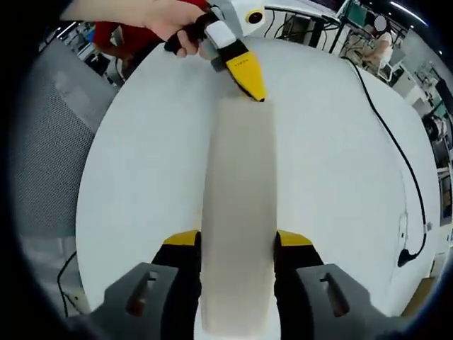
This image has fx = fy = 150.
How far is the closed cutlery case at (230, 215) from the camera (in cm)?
10.8
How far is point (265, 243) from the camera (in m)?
0.094
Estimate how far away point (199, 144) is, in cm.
16.9
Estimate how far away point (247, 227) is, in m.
0.098
